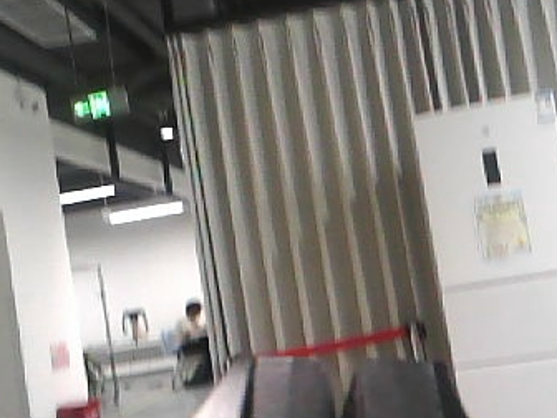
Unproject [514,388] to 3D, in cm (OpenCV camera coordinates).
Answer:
(97.8, 74.5, 329.2)

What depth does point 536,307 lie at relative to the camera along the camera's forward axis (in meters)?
3.29

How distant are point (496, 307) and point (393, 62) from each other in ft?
4.94

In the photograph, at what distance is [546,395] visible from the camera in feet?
10.70

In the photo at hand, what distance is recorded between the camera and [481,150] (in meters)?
3.36

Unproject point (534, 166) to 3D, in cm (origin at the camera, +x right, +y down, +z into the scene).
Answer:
(106.0, -17.6, 330.6)

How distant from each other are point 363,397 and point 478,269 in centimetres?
335.9

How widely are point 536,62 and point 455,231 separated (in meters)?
1.22

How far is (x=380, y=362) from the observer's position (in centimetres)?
10.8

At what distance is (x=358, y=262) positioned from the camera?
4.23 m

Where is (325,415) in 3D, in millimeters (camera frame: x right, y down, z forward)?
(6, 25, 99)

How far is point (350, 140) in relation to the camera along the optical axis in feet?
13.93

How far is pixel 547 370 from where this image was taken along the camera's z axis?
10.713ft

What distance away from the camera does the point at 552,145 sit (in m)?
3.29

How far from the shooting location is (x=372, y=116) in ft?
13.87
